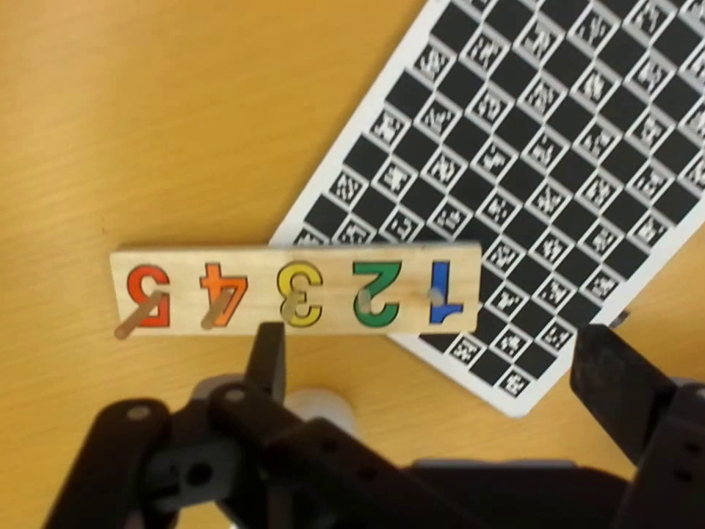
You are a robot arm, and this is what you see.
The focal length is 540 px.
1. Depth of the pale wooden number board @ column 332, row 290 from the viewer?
I'd estimate 0.315m.
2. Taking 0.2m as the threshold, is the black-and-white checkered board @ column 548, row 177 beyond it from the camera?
yes
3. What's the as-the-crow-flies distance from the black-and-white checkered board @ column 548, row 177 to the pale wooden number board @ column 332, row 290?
Close to 0.139m.
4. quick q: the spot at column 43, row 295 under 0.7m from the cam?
yes
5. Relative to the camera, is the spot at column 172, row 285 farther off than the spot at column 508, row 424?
no
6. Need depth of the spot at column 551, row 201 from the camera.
0.315m from the camera.
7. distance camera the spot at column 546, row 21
Estimated at 0.288m.
